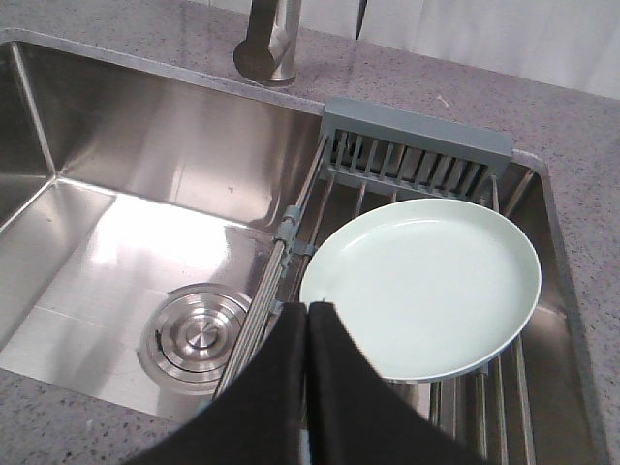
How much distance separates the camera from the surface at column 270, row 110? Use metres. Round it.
Estimated at 0.53 m.
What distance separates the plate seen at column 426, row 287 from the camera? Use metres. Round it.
0.40 m from the camera.
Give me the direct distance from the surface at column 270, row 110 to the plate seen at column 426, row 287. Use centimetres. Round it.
26 cm
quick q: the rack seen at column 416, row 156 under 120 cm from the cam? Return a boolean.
True
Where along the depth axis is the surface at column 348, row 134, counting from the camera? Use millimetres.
I'd estimate 510 mm.
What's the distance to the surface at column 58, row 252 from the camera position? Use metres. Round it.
Depth: 0.58 m.
